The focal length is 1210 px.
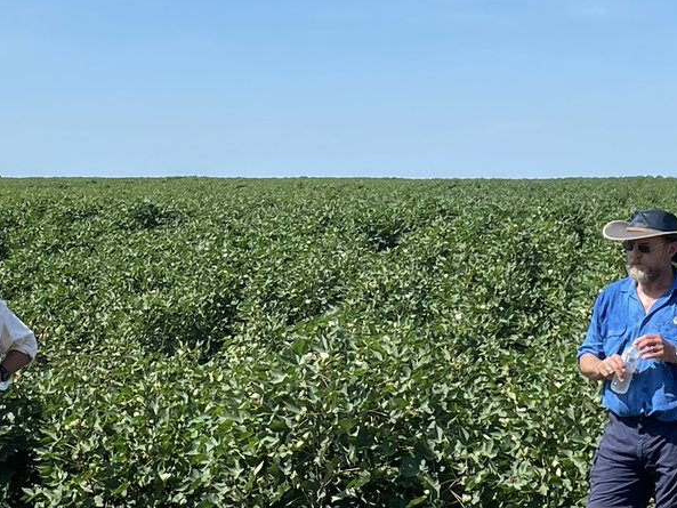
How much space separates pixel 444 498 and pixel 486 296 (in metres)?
7.53

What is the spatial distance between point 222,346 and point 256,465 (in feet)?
23.9

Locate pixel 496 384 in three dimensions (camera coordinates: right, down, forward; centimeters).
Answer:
(97, 81, 764)

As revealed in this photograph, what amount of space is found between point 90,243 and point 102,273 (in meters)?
5.81

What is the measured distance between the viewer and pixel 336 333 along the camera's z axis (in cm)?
667

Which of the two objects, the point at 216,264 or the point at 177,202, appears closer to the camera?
the point at 216,264

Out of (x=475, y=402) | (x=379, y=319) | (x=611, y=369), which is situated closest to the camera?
(x=611, y=369)

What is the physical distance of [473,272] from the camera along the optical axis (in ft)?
48.8

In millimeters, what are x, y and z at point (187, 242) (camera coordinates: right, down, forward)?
(-2433, -187, 19411)

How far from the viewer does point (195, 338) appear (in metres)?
13.0

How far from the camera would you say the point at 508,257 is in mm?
16901

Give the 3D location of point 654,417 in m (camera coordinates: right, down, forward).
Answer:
(1.34, 0.70, 5.32)

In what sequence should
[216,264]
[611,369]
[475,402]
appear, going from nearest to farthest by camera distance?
1. [611,369]
2. [475,402]
3. [216,264]

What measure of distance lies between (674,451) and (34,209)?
78.1 feet

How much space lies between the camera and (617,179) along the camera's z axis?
257 feet

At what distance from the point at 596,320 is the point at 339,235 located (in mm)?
16440

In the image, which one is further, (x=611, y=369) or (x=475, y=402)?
(x=475, y=402)

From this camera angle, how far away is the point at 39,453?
6073 millimetres

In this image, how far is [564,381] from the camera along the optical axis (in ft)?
21.8

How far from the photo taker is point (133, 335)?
39.2 ft

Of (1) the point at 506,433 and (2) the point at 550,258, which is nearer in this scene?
(1) the point at 506,433

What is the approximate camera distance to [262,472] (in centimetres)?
578

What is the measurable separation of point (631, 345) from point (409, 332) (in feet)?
10.3
